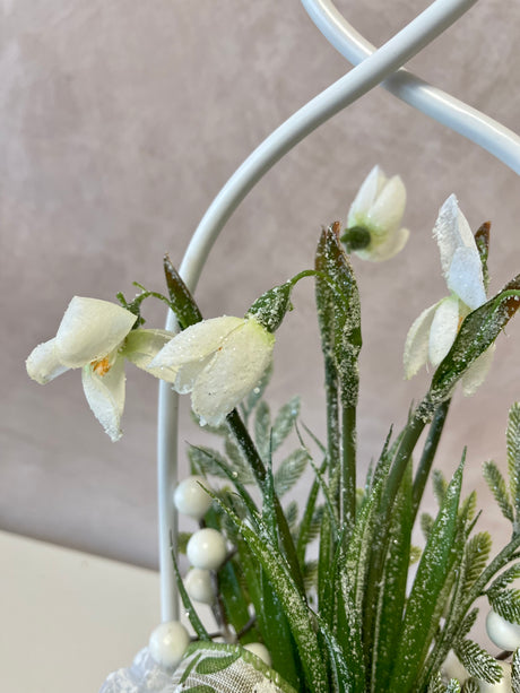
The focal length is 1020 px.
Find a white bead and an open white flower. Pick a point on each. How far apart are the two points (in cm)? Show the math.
White bead: pixel (169, 643), depth: about 28.9 cm
Open white flower: pixel (453, 305), depth: about 24.1 cm
Offset across the image: about 11.8 cm
Depth offset = 28.9 - 24.1 = 4.8 cm
Straight-line distance = sqrt(offset across the image^2 + depth offset^2) = sqrt(11.8^2 + 4.8^2) = 12.7 cm
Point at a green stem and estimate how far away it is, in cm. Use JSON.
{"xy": [386, 522], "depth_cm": 26.9}
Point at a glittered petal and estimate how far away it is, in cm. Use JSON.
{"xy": [232, 372], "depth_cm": 22.5}
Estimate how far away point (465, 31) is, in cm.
43.3
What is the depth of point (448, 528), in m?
0.258
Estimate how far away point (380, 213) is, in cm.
30.4
